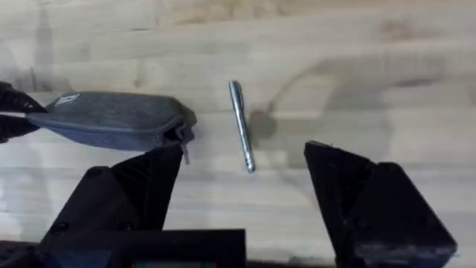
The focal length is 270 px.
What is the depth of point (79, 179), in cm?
48.8
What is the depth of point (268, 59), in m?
0.394
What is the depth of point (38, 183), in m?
0.508
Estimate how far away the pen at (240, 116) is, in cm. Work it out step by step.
Real span: about 13.9 cm
Edge pixels: (233, 81), (252, 172)
Span in the image = sqrt((252 - 233)^2 + (172 - 81)^2) = 93 px
Distance from the camera = focal length * real span / span in the image = 270 * 13.9 / 93 = 40.4 cm
